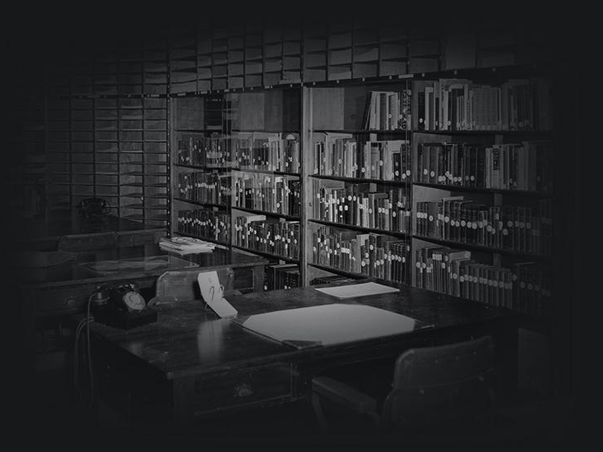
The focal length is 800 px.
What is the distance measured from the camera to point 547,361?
4512 mm

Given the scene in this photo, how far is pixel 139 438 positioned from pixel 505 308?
5.64ft

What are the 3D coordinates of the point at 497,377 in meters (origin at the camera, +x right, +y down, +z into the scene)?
(0.88, 0.68, 3.59)

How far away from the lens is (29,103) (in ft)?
26.1

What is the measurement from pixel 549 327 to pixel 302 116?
253 cm

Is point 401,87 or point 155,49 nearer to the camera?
point 401,87

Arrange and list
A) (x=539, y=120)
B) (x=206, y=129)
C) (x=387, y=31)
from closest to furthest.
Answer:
(x=539, y=120), (x=387, y=31), (x=206, y=129)

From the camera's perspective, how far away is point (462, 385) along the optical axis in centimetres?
276

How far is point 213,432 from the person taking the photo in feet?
10.1

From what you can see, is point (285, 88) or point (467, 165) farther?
point (285, 88)

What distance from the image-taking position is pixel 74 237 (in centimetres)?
584

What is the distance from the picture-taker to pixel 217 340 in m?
2.94

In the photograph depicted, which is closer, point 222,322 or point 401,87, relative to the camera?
point 222,322

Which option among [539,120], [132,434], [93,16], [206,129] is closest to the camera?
[132,434]

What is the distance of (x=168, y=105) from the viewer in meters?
7.90

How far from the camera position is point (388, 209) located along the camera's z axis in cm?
540

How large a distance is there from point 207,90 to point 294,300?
166 inches

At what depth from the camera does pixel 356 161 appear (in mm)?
5658

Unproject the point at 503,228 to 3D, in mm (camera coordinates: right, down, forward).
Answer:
(1153, 12, 4572)

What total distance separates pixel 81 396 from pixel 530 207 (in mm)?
2567

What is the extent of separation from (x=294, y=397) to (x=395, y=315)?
2.22ft

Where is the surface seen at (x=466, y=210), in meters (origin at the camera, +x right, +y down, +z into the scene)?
(1.00, -0.09, 4.81)

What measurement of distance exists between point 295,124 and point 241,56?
1221 millimetres
